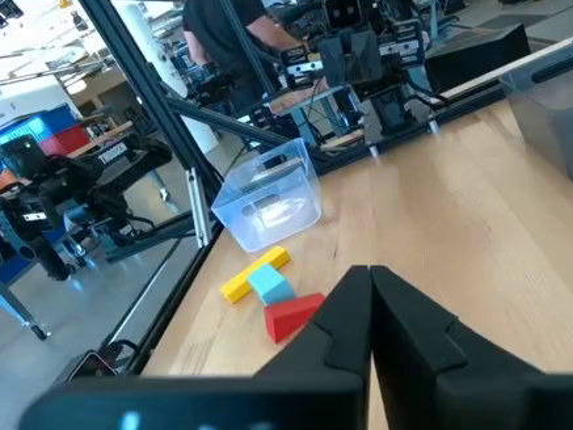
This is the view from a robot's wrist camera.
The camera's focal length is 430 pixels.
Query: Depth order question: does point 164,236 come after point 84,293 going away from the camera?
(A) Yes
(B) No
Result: B
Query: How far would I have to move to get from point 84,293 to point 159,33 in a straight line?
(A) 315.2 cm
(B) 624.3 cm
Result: A
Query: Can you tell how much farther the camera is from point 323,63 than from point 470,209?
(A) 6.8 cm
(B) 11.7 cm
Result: B
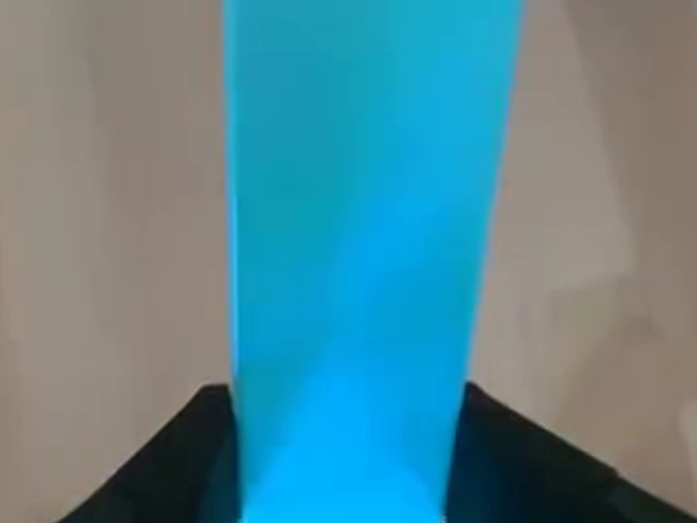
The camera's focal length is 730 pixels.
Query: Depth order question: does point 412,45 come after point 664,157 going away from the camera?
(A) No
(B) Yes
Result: A
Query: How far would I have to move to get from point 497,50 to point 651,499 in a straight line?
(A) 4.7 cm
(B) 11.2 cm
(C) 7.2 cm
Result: A
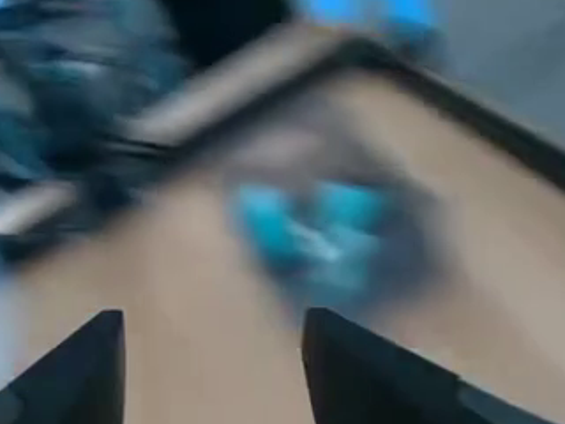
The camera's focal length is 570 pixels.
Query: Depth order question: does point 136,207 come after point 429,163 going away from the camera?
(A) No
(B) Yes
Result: B
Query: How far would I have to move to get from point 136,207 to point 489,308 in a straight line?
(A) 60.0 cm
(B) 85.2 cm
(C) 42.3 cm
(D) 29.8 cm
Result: C
